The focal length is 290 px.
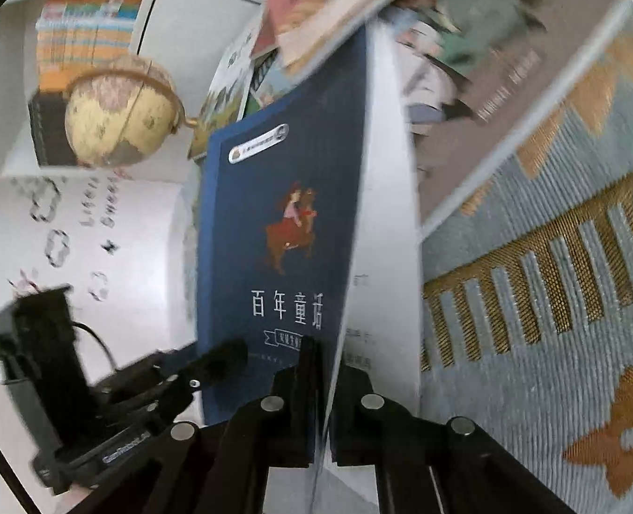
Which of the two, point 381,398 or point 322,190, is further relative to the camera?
point 322,190

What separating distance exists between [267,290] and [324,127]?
92mm

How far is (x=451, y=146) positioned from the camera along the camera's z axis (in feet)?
0.267

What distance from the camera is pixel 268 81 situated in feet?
0.721

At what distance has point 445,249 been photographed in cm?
8.9

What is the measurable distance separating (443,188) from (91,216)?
2.084 metres

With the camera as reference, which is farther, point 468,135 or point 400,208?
point 400,208

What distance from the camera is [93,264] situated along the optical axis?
1.393 meters

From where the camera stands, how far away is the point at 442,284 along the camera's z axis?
8.9 cm

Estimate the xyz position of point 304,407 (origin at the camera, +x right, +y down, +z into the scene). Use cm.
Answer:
(-0.4, 4.5, 7.9)

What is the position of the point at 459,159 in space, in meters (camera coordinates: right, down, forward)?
(0.045, -0.031, 0.079)

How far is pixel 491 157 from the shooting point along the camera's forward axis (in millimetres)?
71

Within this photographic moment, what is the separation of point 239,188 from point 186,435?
0.150m

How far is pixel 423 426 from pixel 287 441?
1.55 inches

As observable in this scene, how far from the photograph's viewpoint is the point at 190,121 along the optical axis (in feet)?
1.328

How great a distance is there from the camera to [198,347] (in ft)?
0.621

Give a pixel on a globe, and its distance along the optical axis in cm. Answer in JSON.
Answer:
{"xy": [118, 114], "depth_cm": 27.8}

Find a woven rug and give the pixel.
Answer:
(570, 324)
